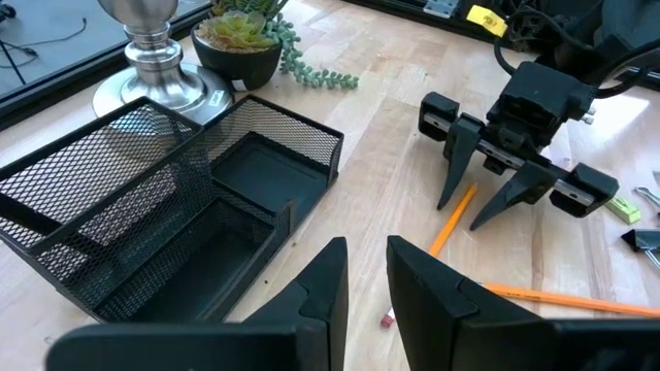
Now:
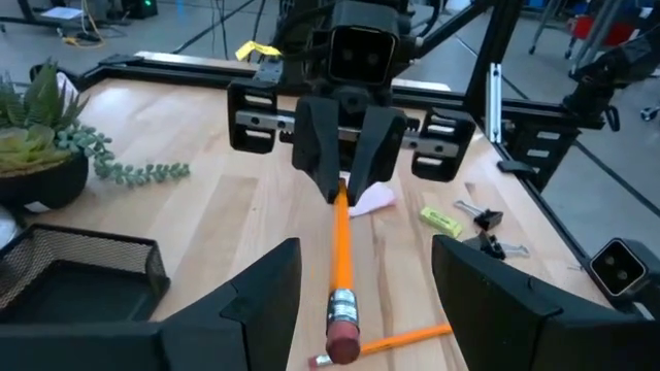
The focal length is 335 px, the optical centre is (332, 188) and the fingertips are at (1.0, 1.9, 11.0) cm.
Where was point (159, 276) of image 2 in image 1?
[334, 168]
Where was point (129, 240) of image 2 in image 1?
[320, 128]
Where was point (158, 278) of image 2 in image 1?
[334, 170]
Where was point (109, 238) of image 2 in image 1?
[304, 122]
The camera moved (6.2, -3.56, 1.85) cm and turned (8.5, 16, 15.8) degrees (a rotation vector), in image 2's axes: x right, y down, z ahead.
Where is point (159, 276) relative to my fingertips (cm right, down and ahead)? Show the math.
Match in image 1: (334, 168)
Lens distortion: small
Without the rotation = (334, 168) rotated by (-8.5, -16, -15.8) degrees = (240, 231)
Parallax in x = 240 - 159 = 81 px
Pixels from centre = 240 - 332 = -92 px
Depth = (focal length · move right - pixels from centre · move ahead) / parallax = (335 · 6.2 - (-92) · 1.85) / 81 = (2077 - (-170.2)) / 81 = 2247.2 / 81 = 27.7 cm
Right of the camera ≈ -14.4 cm
Down from the camera ≈ 7.4 cm
From the fingertips = (right, down, depth) - fingertips = (-14.4, 7.4, 27.7) - (1.0, 1.9, 11.0) = (-15.4, 5.5, 16.7) cm
Between the fingers? no
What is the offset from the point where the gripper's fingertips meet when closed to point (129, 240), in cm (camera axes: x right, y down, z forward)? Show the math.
Match in image 1: (320, 128)
Lens distortion: small
Without the rotation = (320, 128) rotated by (-8.5, -16, -15.8) degrees = (215, 195)
Parallax in x = 215 - 129 = 86 px
Pixels from centre = 215 - 332 = -117 px
Depth = (focal length · move right - pixels from centre · move ahead) / parallax = (335 · 6.2 - (-117) · 1.85) / 86 = (2077 - (-216.45)) / 86 = 2293.45 / 86 = 26.7 cm
Right of the camera ≈ -16.4 cm
Down from the camera ≈ 4.2 cm
From the fingertips = (right, down, depth) - fingertips = (-16.4, 4.2, 26.7) - (1.0, 1.9, 11.0) = (-17.4, 2.3, 15.7) cm
Between the fingers? no
